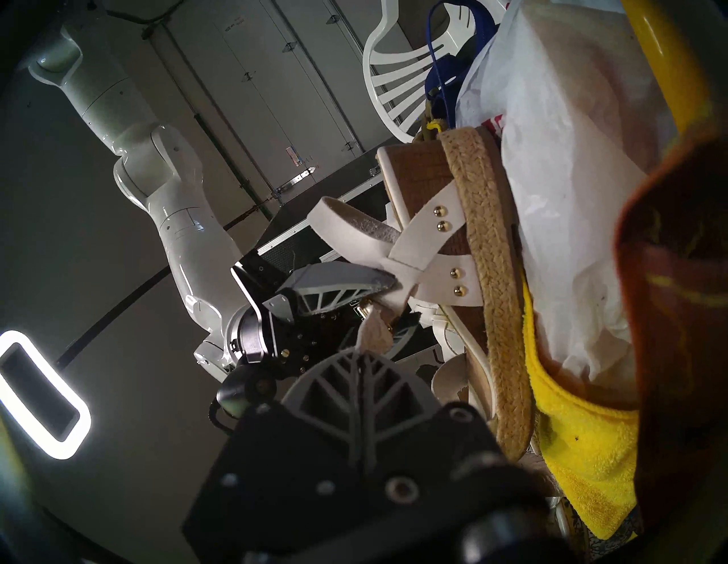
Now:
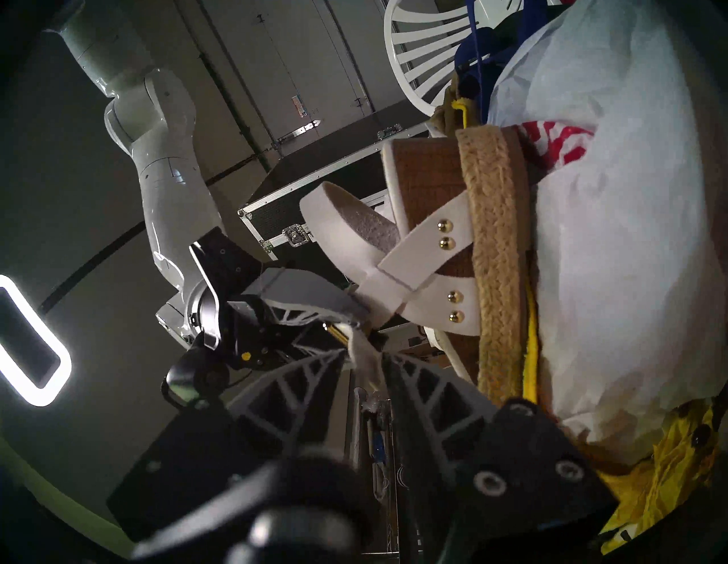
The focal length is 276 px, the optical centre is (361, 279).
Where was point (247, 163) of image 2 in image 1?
[250, 214]
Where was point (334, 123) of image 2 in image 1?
[328, 168]
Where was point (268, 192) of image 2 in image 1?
[272, 236]
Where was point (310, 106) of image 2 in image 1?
[304, 155]
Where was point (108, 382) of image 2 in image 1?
[129, 437]
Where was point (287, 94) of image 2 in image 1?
[282, 146]
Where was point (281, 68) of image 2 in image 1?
[272, 122]
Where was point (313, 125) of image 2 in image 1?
[309, 172]
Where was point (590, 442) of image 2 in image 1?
[592, 379]
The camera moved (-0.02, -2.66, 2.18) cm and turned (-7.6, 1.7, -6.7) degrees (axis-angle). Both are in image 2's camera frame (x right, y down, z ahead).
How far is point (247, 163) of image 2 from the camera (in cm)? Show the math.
Match in image 1: (250, 214)
Lens distortion: small
Corrected for the turn = (250, 214) rotated by (7.6, -1.7, 6.7) degrees = (246, 159)
Shift in y = 159 - 163 = -4 px, too small to triangulate
Depth by eye: about 289.5 cm
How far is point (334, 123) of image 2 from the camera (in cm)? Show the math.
Match in image 1: (328, 168)
Lens distortion: small
Corrected for the turn = (328, 168) rotated by (7.6, -1.7, 6.7) degrees = (334, 118)
Shift in y = 118 - 123 = -5 px, too small to triangulate
Depth by eye: about 279.8 cm
